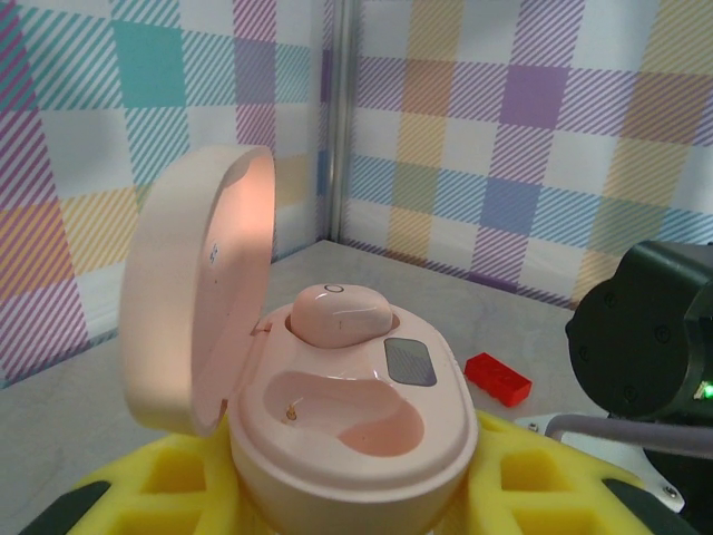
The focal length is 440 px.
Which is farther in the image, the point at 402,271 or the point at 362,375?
the point at 402,271

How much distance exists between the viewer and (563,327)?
616 mm

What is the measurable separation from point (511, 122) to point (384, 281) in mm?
329

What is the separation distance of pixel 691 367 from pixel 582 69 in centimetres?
62.2

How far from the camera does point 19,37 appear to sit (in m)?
0.392

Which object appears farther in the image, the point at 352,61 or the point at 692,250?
the point at 352,61

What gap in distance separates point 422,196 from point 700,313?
0.686 m

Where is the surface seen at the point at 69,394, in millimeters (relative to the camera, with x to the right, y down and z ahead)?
(-276, 123, 427)

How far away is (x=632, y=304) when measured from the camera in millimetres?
174

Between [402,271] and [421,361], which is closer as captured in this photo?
[421,361]

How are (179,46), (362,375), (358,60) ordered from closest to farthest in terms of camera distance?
1. (362,375)
2. (179,46)
3. (358,60)

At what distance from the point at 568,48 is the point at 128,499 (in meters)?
0.760

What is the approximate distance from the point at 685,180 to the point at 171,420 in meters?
0.758

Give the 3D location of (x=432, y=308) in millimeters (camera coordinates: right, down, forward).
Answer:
(121, 58, 644)

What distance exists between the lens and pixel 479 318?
624mm

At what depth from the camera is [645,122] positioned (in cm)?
61.3

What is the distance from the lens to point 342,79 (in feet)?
2.619

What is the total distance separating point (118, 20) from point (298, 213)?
43.0cm

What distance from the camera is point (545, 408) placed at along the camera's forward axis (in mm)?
454

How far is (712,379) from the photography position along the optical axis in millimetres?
151

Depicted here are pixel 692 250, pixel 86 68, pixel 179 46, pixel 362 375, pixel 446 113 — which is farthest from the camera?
pixel 446 113

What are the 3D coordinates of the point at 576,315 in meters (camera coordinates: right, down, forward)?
(0.105, 0.022, 0.202)

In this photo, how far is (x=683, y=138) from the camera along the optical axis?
59.8 centimetres
